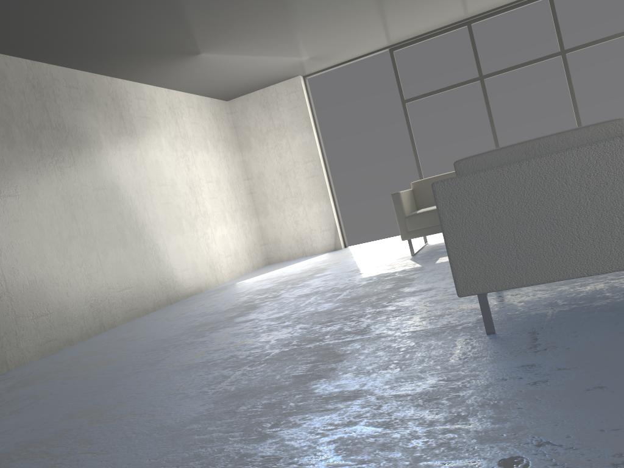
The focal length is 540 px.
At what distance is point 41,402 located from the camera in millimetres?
2685

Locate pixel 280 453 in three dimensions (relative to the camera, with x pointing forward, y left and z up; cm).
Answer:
(141, 8, -57)

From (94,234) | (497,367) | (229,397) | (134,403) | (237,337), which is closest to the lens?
(497,367)

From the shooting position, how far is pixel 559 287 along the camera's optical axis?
95.7 inches

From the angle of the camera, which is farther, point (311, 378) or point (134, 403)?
point (134, 403)

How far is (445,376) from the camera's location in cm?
167

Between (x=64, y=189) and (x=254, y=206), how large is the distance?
3.49 m

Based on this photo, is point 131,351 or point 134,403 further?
point 131,351

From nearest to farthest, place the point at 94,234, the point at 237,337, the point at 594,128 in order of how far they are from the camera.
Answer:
the point at 594,128 → the point at 237,337 → the point at 94,234

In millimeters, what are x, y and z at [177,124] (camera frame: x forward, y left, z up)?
(6668, 1658, 1357)

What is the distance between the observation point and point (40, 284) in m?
4.38

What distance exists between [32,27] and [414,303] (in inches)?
141

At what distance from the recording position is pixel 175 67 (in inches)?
233

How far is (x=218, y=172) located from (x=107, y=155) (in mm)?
2065

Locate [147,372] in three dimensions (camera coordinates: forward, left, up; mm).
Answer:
(2783, 846, -711)

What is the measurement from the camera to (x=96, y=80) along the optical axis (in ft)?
18.0

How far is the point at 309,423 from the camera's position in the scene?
1568 mm

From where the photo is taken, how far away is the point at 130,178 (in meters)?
5.65

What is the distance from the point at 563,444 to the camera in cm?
112

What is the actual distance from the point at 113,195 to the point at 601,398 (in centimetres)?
493

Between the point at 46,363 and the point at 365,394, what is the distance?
306 centimetres

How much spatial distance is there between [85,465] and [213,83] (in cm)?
588

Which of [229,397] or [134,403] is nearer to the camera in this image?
[229,397]
